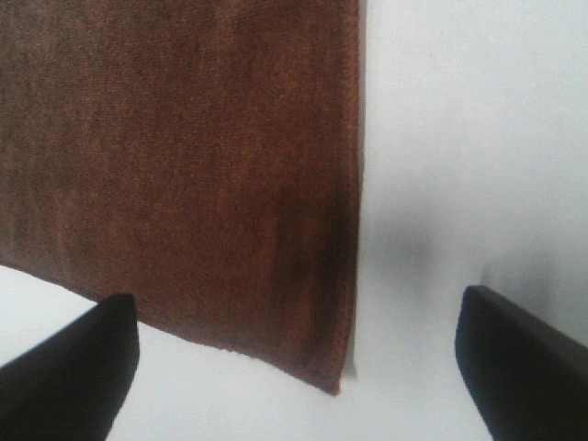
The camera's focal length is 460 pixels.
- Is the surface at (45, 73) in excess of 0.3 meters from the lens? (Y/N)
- N
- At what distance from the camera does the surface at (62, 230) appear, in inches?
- 9.1 inches
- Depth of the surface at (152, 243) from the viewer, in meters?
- 0.199 meters
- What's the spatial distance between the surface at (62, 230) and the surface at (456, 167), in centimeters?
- 19.3 centimeters
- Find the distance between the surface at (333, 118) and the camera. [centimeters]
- 14.2 centimeters
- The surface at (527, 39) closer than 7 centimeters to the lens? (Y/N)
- N
